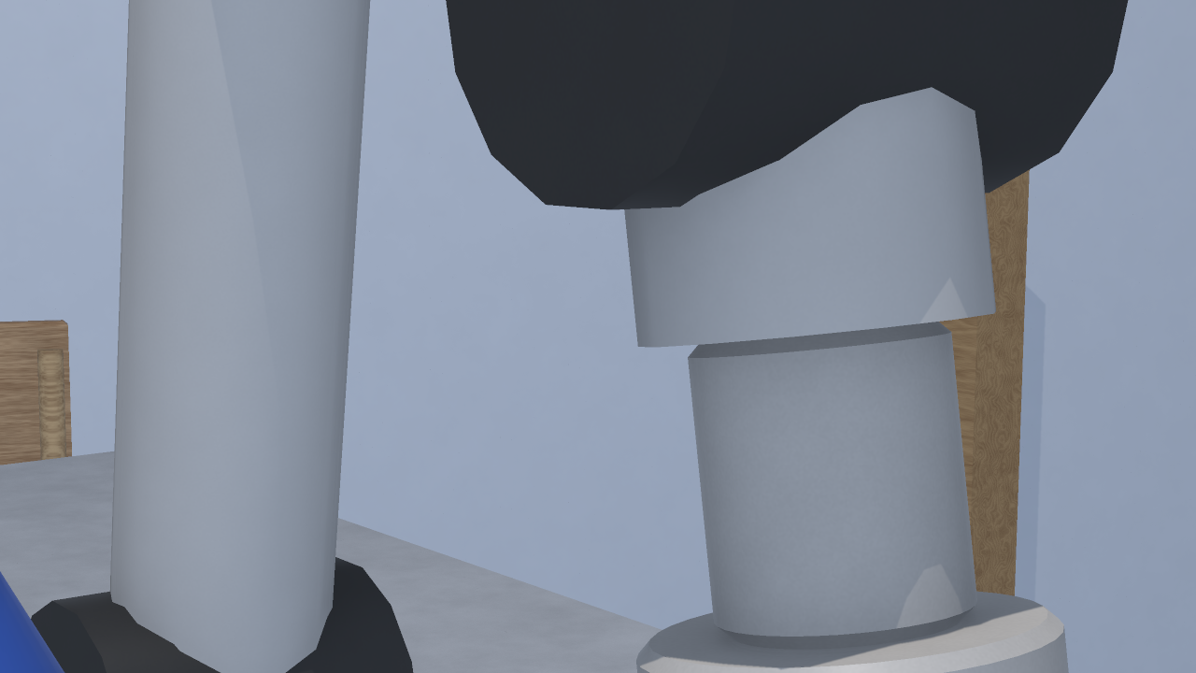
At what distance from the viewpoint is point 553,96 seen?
0.355 metres

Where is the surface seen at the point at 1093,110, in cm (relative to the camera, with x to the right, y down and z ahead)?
(76.2, -34.7, 297.8)

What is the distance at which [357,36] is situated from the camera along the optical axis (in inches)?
22.12

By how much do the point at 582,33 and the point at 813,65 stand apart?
0.044 metres

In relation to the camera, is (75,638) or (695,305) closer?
(695,305)

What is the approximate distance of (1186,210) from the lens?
3.047m

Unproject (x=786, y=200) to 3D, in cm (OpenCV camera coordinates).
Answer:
(3.3, -2.4, 34.2)

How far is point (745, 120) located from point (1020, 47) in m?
0.062

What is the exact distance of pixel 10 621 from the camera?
0.405m

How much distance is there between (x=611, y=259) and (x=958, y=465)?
2427 millimetres

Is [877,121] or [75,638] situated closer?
[877,121]

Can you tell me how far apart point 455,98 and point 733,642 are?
236.6 centimetres

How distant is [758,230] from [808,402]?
33mm

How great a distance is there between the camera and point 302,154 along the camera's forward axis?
0.552m

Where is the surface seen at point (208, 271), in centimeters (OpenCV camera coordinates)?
(-11.1, -1.9, 55.3)

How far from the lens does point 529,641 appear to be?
1.313 m

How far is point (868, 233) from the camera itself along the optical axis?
13.48 inches

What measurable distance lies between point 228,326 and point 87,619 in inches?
4.03

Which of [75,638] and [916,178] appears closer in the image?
[916,178]

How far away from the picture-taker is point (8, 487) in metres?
1.794

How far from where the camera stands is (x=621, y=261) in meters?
2.794
